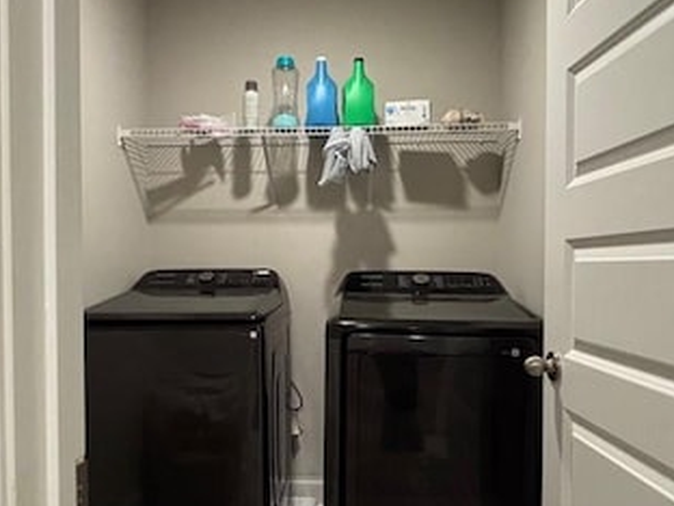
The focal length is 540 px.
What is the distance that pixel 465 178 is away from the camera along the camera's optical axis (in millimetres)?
2519

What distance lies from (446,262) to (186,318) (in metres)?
1.27

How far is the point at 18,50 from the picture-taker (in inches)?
18.4

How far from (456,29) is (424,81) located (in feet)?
0.89

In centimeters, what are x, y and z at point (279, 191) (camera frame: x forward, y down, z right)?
(253, -28, -28)

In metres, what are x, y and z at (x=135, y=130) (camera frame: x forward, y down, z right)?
(2.27, -0.51, -0.86)

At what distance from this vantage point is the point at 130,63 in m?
2.39

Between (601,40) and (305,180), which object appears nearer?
(601,40)

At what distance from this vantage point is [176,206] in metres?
2.54

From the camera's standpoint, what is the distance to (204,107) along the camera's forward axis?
258 cm

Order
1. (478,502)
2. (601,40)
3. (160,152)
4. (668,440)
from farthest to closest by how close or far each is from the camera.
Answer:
1. (160,152)
2. (478,502)
3. (601,40)
4. (668,440)

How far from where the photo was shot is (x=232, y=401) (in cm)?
177

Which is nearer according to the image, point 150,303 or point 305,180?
point 150,303

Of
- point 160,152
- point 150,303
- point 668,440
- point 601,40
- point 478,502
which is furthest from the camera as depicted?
point 160,152

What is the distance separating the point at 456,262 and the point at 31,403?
2.22 metres

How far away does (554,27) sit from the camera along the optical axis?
4.35 feet

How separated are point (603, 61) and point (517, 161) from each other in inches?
45.9

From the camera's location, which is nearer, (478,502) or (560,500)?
(560,500)

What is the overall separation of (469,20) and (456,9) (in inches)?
3.0

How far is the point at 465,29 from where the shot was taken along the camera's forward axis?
8.38 feet

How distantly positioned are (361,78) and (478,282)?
101cm

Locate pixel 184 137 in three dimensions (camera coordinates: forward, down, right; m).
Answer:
(2.32, -0.49, -0.66)

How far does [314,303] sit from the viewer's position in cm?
253
